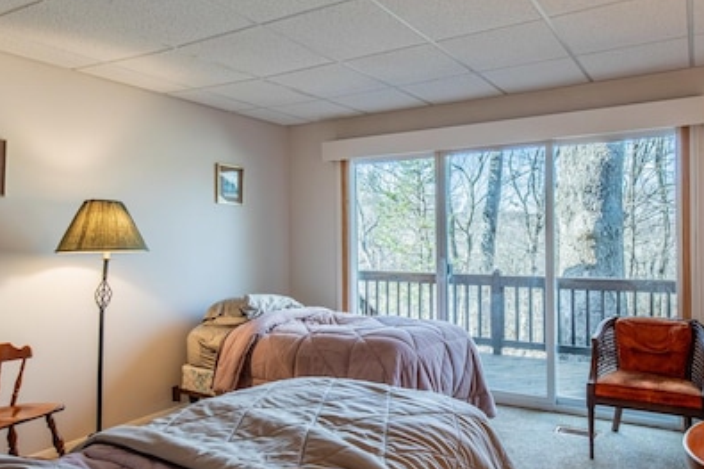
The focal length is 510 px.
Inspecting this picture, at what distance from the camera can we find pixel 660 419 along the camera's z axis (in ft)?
10.8

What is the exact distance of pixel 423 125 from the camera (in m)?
4.36

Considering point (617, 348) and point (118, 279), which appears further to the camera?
point (118, 279)

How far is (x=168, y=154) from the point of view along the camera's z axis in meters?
4.14

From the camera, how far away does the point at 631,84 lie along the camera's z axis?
3372mm

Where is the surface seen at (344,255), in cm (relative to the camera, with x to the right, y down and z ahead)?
(-4, 20, 483)

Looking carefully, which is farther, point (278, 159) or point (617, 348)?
point (278, 159)

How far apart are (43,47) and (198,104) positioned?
130 centimetres

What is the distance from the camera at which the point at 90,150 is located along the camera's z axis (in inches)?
144

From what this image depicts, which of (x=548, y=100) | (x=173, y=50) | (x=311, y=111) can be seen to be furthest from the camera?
(x=311, y=111)

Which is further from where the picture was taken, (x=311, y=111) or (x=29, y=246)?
(x=311, y=111)

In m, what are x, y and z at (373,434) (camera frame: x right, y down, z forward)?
(0.08, 0.66, 1.68)

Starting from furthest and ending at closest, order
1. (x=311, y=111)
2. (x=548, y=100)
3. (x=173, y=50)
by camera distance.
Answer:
(x=311, y=111)
(x=548, y=100)
(x=173, y=50)

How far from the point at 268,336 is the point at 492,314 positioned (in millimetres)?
1841

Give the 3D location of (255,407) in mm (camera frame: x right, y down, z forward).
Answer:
(-341, 639, 1953)

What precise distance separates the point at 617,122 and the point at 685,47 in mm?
661

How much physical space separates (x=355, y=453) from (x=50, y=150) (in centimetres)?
294

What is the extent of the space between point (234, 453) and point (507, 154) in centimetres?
320

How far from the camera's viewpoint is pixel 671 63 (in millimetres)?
3054

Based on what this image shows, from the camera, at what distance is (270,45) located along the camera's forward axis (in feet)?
9.92

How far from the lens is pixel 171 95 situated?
415 cm

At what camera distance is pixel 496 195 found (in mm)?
4085

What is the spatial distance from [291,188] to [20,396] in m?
2.70
